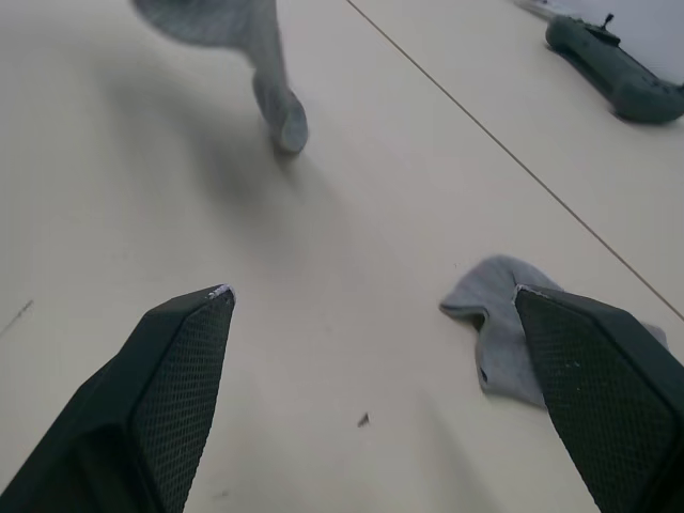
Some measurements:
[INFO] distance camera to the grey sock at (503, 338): 210 mm
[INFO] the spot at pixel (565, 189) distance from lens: 323 mm
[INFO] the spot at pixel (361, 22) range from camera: 466 mm
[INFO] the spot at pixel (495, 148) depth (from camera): 344 mm
